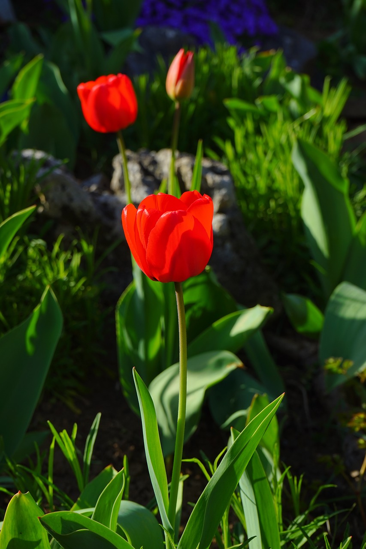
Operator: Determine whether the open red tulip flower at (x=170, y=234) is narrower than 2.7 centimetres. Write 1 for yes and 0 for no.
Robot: 0
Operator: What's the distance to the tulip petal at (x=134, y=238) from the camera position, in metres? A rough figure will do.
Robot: about 0.52 metres
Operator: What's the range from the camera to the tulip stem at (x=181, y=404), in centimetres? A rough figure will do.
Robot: about 56 centimetres
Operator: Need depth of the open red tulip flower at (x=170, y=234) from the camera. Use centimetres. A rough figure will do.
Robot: about 51 centimetres
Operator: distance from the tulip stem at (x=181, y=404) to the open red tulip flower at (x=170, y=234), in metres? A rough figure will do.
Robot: about 0.12 metres
